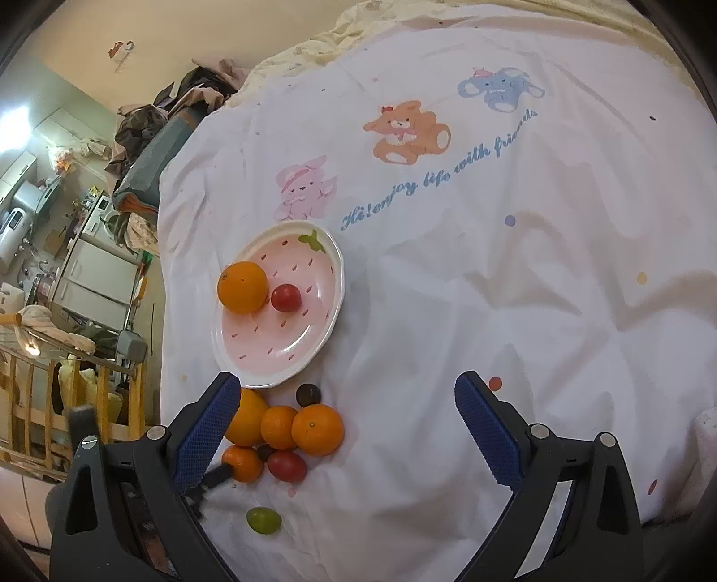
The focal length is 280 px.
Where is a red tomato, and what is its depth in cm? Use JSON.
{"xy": [287, 296], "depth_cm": 28.4}
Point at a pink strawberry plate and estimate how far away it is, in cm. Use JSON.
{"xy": [267, 346], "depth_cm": 30.0}
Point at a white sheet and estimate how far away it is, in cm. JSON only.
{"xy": [409, 485], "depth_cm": 15.2}
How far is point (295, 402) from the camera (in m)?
0.251
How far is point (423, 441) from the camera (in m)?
0.166
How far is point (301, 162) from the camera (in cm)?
39.5
